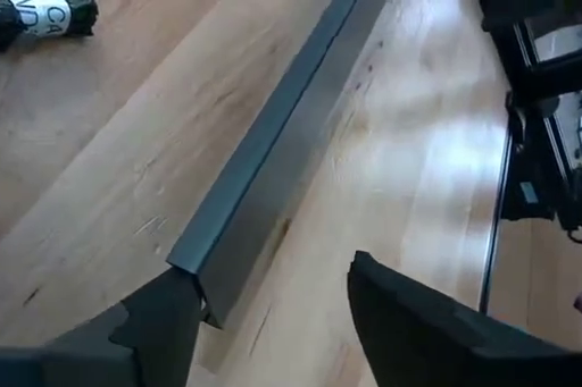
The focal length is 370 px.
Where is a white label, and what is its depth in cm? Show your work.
Pixel: (49, 24)
Edge pixels: (22, 18), (69, 18)
Size in pixels = 69 - 22 = 47 px
True size ≈ 1.3 cm
Depth = focal length · true size / size in pixels = 370 · 1.3 / 47 = 10.2 cm
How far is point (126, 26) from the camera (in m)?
0.132
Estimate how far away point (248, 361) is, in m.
0.161
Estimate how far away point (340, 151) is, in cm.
21.8
